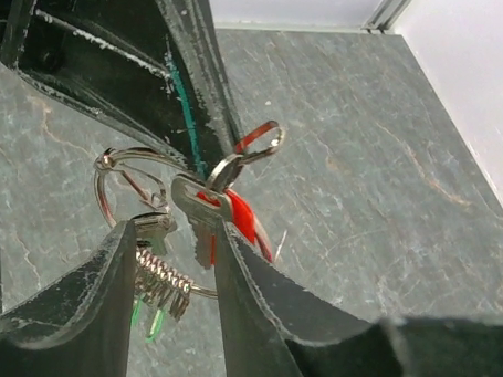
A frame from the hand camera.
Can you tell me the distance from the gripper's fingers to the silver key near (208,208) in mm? Approximately 16 millimetres.
